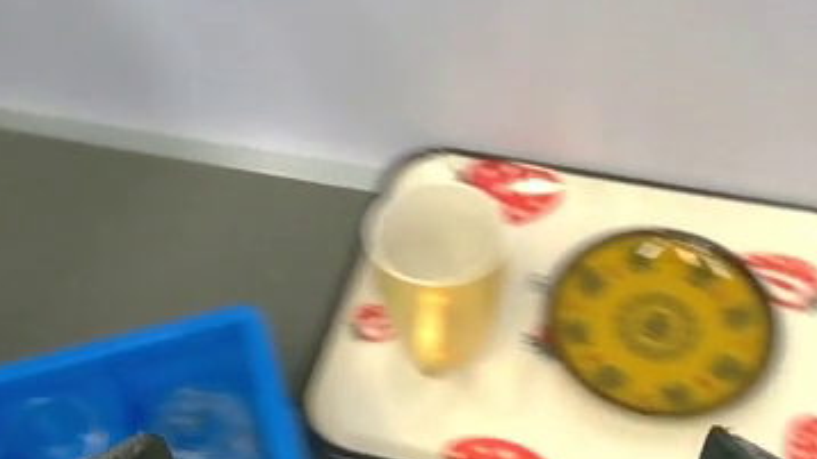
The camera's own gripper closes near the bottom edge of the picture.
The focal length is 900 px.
Prompt: Distance of the tray seen at <510, 425> from the gripper fingertips?
A: 4.0 inches
B: 16.2 inches
C: 2.0 inches
D: 8.0 inches
Response: B: 16.2 inches

